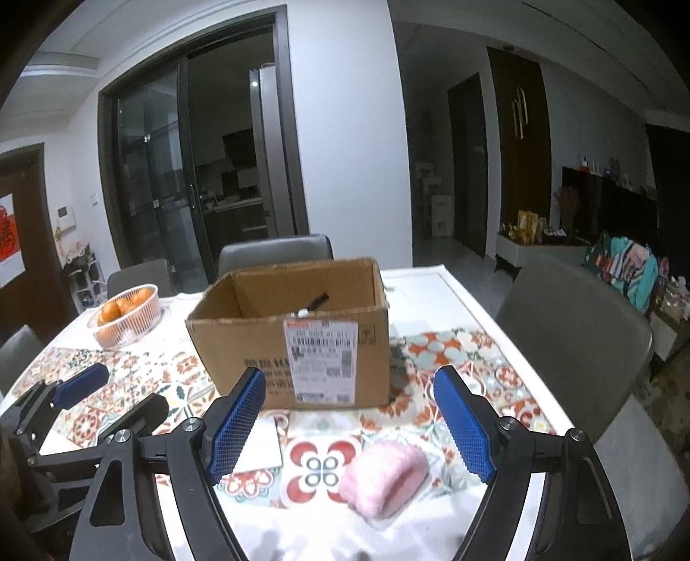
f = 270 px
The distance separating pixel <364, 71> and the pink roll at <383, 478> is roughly 162 cm.
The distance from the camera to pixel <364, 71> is 105 cm.
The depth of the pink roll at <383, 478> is 18 cm.
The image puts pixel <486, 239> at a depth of 254 cm.
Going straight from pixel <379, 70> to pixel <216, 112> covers 284 cm.
